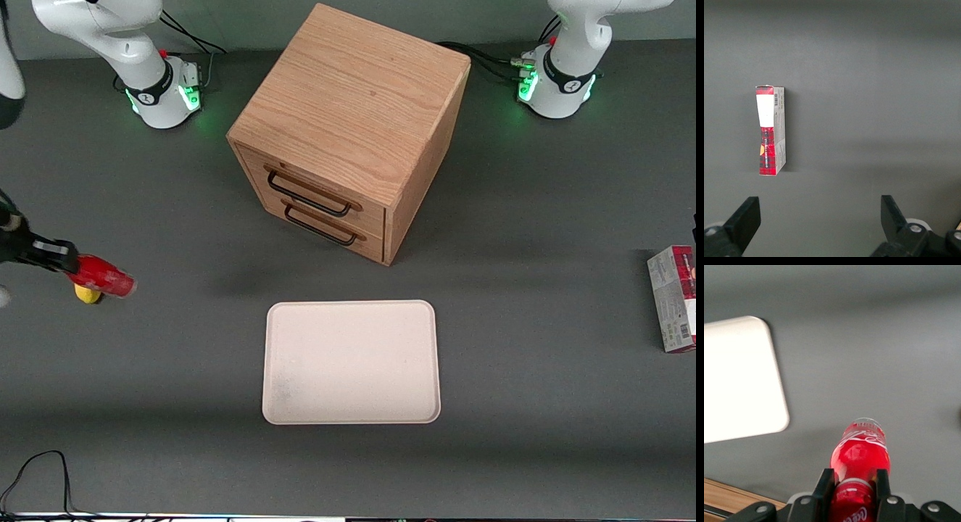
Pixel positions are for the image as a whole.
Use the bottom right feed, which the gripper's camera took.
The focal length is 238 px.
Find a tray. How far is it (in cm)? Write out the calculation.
Location: (722, 383)
Edges: (711, 322), (729, 439)
Size in the image = sqrt((729 - 711)**2 + (439 - 322)**2) = 118 px
True size ~ 27.2 cm
Distance from the camera = focal length * true size / size in the image = 238 * 27.2 / 118 = 54.9 cm
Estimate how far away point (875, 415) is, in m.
0.560
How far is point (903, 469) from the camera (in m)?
0.583
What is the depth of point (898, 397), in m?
0.554
